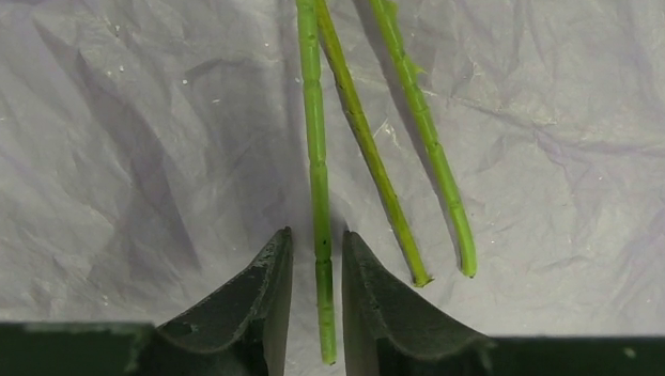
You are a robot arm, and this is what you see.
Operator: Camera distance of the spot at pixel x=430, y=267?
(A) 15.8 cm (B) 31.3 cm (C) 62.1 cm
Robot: A
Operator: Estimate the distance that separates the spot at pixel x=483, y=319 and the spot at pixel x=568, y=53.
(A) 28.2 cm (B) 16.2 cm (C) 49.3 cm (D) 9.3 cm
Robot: D
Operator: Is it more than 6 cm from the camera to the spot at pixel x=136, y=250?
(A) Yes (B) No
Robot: A
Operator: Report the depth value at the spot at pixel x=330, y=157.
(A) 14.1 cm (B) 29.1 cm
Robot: A
